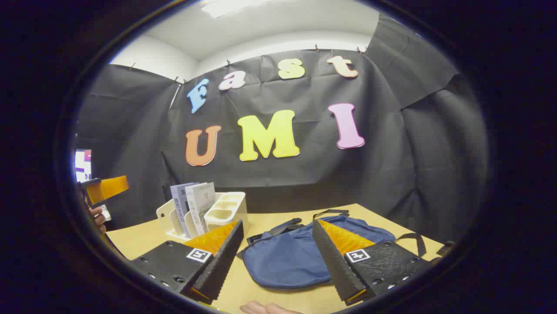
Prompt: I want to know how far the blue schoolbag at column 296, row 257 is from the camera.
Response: Approximately 31.1 cm.

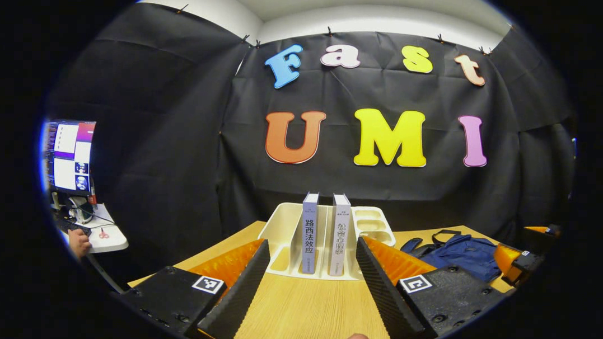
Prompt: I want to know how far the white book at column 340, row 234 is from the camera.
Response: Approximately 37.5 cm.

